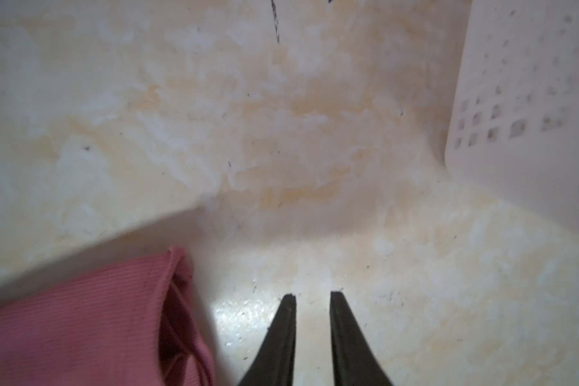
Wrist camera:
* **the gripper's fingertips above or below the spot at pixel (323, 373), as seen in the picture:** above
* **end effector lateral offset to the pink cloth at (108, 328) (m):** left by 0.10
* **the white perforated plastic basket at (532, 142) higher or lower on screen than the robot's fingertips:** higher
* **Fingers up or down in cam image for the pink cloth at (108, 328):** down
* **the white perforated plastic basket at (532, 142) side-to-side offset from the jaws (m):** right by 0.09
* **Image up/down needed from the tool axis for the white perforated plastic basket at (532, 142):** up
